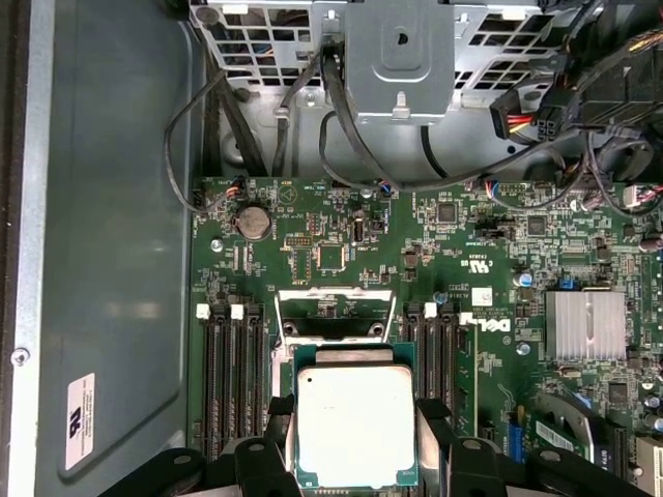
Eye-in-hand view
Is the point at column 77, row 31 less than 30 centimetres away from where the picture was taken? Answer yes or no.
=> yes
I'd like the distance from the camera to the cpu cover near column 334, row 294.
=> Estimated at 26.0 centimetres.
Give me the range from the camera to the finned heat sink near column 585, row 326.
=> Close to 24.8 centimetres.
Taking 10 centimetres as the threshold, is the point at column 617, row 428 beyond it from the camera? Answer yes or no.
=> yes
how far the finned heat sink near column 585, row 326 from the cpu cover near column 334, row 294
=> Just about 15.6 centimetres.
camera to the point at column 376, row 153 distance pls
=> 27.7 centimetres, roughly.
